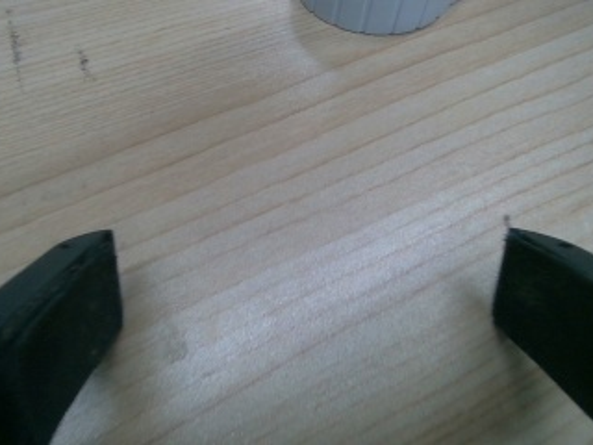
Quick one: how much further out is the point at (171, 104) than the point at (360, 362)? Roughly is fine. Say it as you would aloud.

three centimetres

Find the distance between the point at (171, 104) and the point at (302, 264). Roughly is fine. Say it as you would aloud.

seven centimetres

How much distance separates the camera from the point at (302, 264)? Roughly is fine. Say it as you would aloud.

ten centimetres

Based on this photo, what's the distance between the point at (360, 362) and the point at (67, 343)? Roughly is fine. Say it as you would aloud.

six centimetres

